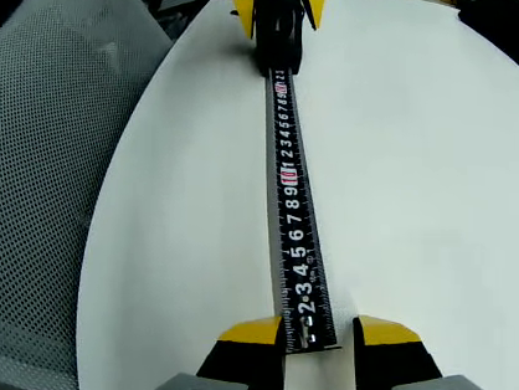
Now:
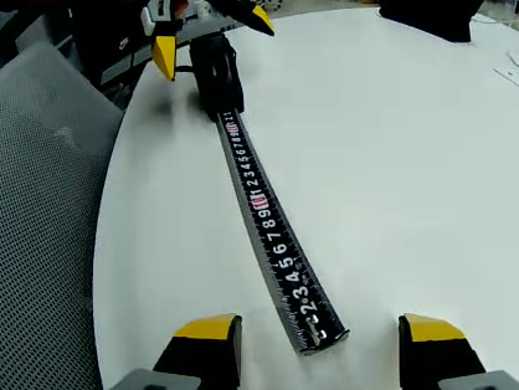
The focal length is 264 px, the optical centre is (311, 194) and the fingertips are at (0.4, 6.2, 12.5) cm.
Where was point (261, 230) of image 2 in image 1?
[282, 209]
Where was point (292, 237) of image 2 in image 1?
[312, 226]
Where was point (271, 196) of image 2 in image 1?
[302, 174]
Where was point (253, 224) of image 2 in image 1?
[276, 199]
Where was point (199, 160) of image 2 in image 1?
[237, 112]
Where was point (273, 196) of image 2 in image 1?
[305, 175]
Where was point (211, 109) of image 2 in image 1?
[264, 63]
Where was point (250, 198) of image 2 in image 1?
[280, 169]
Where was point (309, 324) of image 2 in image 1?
[302, 325]
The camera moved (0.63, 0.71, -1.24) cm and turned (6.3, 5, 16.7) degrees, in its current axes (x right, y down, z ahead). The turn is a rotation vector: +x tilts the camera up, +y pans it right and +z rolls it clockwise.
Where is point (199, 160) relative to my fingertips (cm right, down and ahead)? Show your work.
Match in image 1: (237, 112)
Lens distortion: small
With the camera's turn undone = (237, 112) rotated by (-6.3, -5, -16.7) degrees = (197, 168)
Disparity in y = 168 − 160 = 8 px, too small to triangulate
Depth by eye ≈ 22.6 cm
Right of the camera ≈ -10.3 cm
Down from the camera ≈ -3.1 cm
From the fingertips = (right, down, depth) − fingertips = (-10.3, -3.1, 22.6) − (0.4, 6.2, 12.5) = (-10.7, -9.3, 10.1) cm
Between the fingers? no
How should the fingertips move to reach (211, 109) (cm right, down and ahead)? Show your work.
Match in image 1: (264, 63)
Lens distortion: too large to triangulate
Depth by eye ≈ 25.5 cm
Right of the camera ≈ -10.5 cm
Down from the camera ≈ -8.9 cm
From the fingertips = (right, down, depth) − fingertips = (-10.5, -8.9, 25.5) − (0.4, 6.2, 12.5) = (-10.9, -15.1, 13.0) cm
Between the fingers? no
